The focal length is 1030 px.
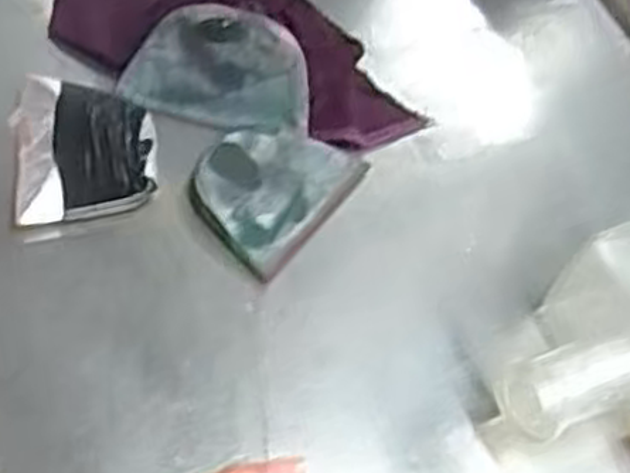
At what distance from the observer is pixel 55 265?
0.400 metres

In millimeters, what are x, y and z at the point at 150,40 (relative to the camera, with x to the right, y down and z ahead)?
(-76, -90, 472)

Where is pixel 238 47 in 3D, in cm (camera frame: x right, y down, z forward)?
(-3.6, -8.5, 47.2)

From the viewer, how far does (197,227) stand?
433 mm

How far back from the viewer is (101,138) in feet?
1.451

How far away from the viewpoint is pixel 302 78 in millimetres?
479

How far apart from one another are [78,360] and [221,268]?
76mm

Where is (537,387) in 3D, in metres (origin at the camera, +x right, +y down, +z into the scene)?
(0.078, 0.055, 0.386)

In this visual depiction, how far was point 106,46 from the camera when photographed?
0.484m

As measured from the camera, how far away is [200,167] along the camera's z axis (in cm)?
44.5

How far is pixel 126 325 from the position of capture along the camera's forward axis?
15.42 inches

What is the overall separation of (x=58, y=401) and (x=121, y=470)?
3.4 cm

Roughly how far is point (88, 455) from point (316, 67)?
218 millimetres

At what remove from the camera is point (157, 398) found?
0.377m

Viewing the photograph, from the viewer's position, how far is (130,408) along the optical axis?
0.372 m

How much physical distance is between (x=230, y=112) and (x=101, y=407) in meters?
0.158
